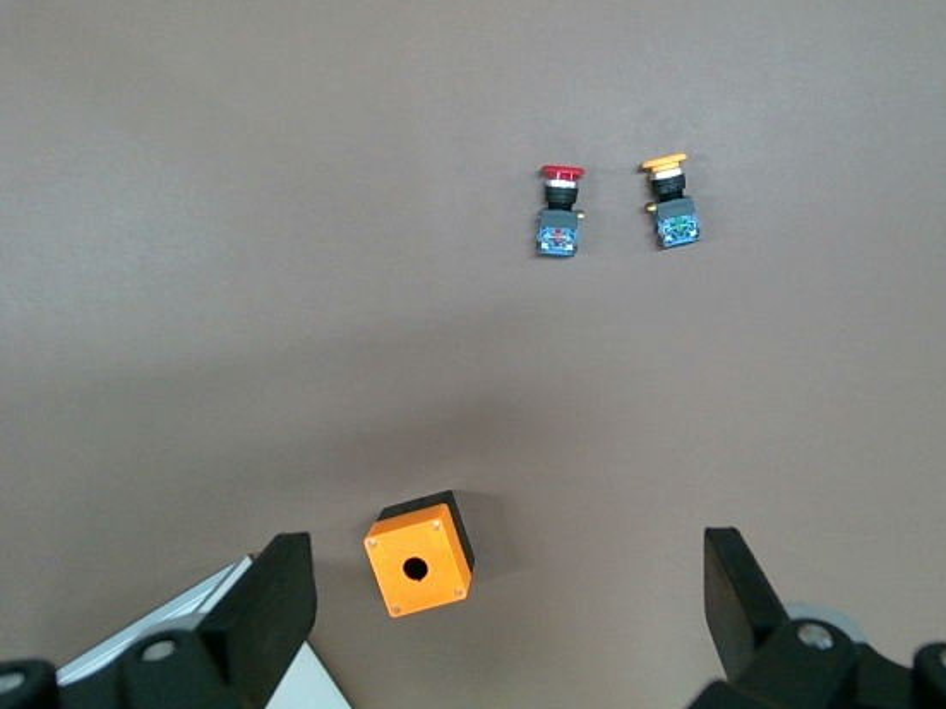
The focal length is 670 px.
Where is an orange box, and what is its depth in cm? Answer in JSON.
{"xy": [417, 542], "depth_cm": 57.2}
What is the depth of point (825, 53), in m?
0.578
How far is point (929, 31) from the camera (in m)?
0.574
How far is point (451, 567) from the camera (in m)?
0.575
